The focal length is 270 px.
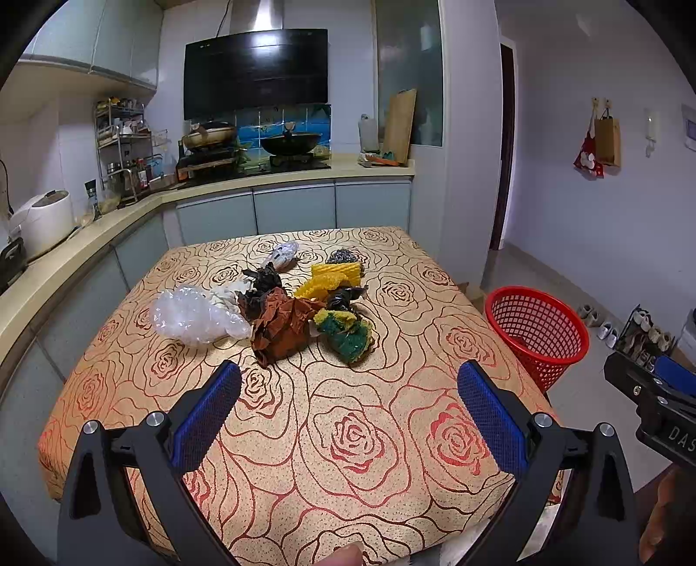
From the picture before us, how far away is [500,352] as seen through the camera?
305mm

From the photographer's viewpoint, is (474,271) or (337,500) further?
(474,271)

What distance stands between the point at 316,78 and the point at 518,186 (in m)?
1.948

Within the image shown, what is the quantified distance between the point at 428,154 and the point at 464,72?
0.426 metres

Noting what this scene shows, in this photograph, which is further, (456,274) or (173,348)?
(456,274)

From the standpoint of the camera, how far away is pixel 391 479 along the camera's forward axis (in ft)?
0.599

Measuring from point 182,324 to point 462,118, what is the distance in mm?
1124

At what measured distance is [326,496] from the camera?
0.170 metres

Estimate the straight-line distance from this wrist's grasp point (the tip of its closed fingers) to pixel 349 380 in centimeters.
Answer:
16.5

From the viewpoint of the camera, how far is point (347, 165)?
1.246 m

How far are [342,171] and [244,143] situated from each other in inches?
29.89

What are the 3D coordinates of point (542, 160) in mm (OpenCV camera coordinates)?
(1633, -1084, 1610)

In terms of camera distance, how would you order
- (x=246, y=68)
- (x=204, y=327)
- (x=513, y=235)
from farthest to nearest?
(x=513, y=235), (x=246, y=68), (x=204, y=327)

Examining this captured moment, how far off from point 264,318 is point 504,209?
8.412 feet

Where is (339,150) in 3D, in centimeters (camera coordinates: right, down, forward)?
(-5.6, -89.2, 156.1)

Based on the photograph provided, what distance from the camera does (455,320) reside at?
368mm

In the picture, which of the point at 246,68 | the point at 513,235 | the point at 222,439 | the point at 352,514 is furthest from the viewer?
the point at 513,235

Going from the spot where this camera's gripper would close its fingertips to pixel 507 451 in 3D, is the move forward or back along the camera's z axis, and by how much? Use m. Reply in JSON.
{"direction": "back", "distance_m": 0.070}

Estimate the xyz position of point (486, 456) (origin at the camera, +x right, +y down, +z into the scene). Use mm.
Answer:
(128, 154, 189)

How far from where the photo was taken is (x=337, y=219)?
122.1 cm

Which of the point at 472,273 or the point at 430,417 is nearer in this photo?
the point at 430,417

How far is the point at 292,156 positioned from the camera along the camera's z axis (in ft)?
4.150

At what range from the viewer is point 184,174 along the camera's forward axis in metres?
1.276

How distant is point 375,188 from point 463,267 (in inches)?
22.27

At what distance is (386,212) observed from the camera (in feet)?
4.160

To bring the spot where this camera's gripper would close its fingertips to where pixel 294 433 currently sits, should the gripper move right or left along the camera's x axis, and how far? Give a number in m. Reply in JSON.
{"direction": "left", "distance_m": 0.050}

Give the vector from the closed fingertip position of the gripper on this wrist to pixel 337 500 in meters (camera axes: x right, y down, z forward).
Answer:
(-0.008, 0.135, 0.037)
